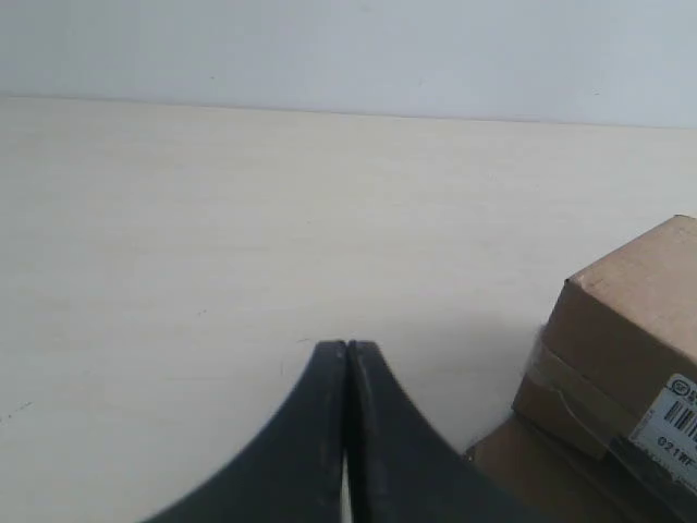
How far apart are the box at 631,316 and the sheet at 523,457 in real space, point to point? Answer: Around 10.5 centimeters
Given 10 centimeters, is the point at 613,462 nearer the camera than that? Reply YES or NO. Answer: NO
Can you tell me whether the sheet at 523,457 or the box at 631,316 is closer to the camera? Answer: The box
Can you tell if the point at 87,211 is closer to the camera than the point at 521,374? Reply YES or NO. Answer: NO
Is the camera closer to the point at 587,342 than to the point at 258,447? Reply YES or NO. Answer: NO
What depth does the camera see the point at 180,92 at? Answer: Around 63.3 centimeters
